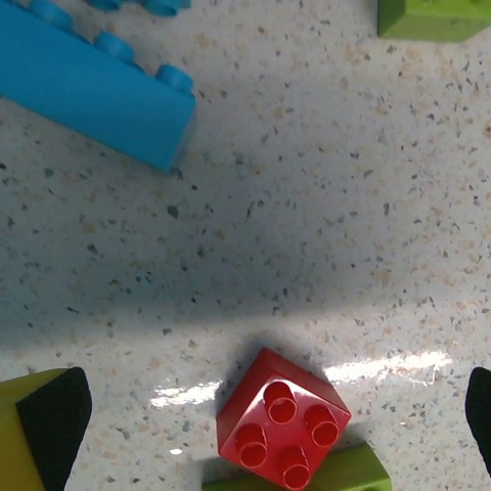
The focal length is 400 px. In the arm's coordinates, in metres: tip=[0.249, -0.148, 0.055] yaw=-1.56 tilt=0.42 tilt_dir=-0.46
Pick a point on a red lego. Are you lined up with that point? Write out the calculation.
Red lego: at (283, 418)
Where the gripper would land: (252, 331)
Gap right in the image ≈ 0.007 m
Gap up in the image ≈ -0.022 m
Image right, in the arm's axes = (cos(yaw), sin(yaw)) = (cos(-1.56), sin(-1.56)) = (0.011, -1.000)
Image up, in the arm's axes = (-sin(yaw), cos(yaw)) = (1.000, 0.011)
Move = gap right × image right + gap up × image up = 0.007 × (0.011, -1.000) + (-0.022) × (1.000, 0.011) = (-0.022, -0.007) m
New position = tip + move = (0.249, -0.148) + (-0.022, -0.007) = (0.227, -0.155) m
Length of the move = √((-0.022)² + (-0.007)²) = 0.023 m
Lined up (within 0.02 m)? 0.023 ≥ 0.02, so no
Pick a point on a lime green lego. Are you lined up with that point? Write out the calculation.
Lime green lego: at (442, 20)
Where the gripper would land: (252, 331)
Gap right in the image ≈ 0.055 m
Gap up in the image ≈ 0.098 m
Image right, in the arm's axes = (cos(yaw), sin(yaw)) = (cos(-1.56), sin(-1.56)) = (0.011, -1.000)
Image up, in the arm's axes = (-sin(yaw), cos(yaw)) = (1.000, 0.011)
Move = gap right × image right + gap up × image up = 0.055 × (0.011, -1.000) + 0.098 × (1.000, 0.011) = (0.099, -0.054) m
New position = tip + move = (0.249, -0.148) + (0.099, -0.054) = (0.348, -0.202) m
Length of the move = √(0.099² + (-0.054)²) = 0.113 m
Lined up (within 0.02 m)? 0.113 ≥ 0.02, so no
